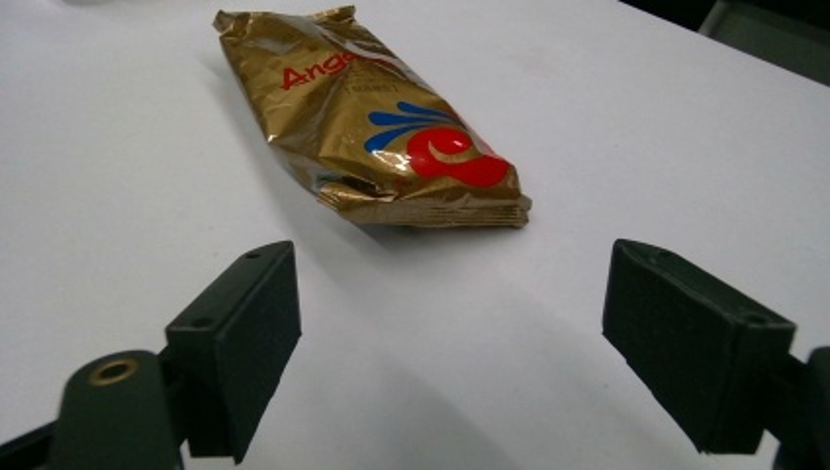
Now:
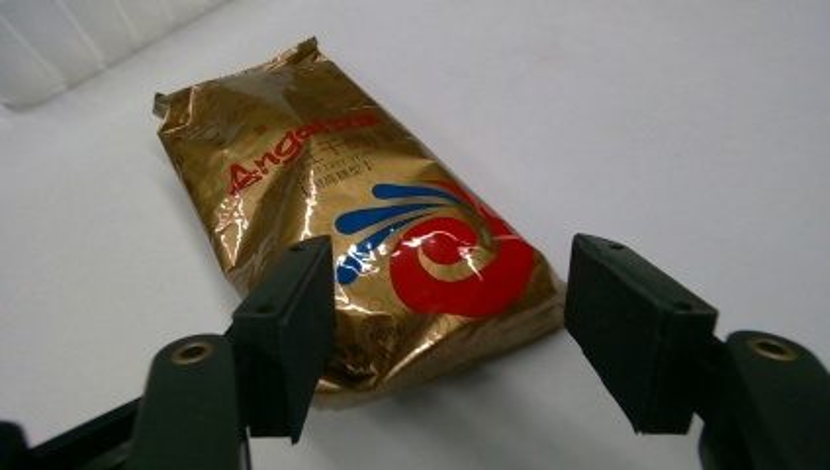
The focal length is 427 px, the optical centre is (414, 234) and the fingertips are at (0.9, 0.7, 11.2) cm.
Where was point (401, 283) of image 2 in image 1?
[413, 157]
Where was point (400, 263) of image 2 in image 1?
[414, 146]
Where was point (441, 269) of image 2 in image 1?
[442, 155]
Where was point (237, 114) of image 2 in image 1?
[292, 37]
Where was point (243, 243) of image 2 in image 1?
[289, 122]
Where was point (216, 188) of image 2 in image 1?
[268, 82]
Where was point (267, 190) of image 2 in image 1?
[313, 90]
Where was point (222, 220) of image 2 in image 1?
[271, 104]
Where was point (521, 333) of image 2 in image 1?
[491, 216]
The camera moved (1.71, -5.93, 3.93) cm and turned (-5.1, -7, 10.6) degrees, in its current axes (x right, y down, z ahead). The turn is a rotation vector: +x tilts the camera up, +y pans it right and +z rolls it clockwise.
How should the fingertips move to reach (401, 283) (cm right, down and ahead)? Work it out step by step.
Match in image 1: (413, 157)
Lens distortion: small
Without the rotation = (413, 157) rotated by (5.1, 7, -10.6) degrees = (448, 113)
Parallax in y = 113 - 283 = -170 px
Pixels from centre = 113 - 234 = -121 px
Depth = (focal length · move down - pixels from centre · move ahead) / parallax = (427 · (-5.93) - (-121) · 3.93) / (-170) = (-2532.11 - (-475.53)) / (-170) = -2056.58 / (-170) = 12.1 cm
Right of the camera = (x - centre x) · depth / focal length = (401 - 414) · 12.1 / 427 = -0.4 cm
Down from the camera = (y - centre y) · depth / focal length = (283 - 234) · 12.1 / 427 = 1.4 cm
Offset = (right, down, depth) - fingertips = (-0.4, 1.4, 12.1) - (0.9, 0.7, 11.2) = (-1.3, 0.7, 0.9) cm
Between the fingers? maybe
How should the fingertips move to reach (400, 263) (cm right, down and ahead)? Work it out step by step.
Match in image 1: (414, 146)
Lens distortion: small
Without the rotation = (414, 146) rotated by (5.1, 7, -10.6) degrees = (446, 102)
Parallax in y = 102 - 263 = -161 px
Pixels from centre = 102 - 234 = -132 px
Depth = (focal length · move down - pixels from centre · move ahead) / parallax = (427 · (-5.93) - (-132) · 3.93) / (-161) = (-2532.11 - (-518.76)) / (-161) = -2013.35 / (-161) = 12.5 cm
Right of the camera = (x - centre x) · depth / focal length = (400 - 414) · 12.5 / 427 = -0.4 cm
Down from the camera = (y - centre y) · depth / focal length = (263 - 234) · 12.5 / 427 = 0.8 cm
Offset = (right, down, depth) - fingertips = (-0.4, 0.8, 12.5) - (0.9, 0.7, 11.2) = (-1.3, 0.1, 1.3) cm
Between the fingers? maybe
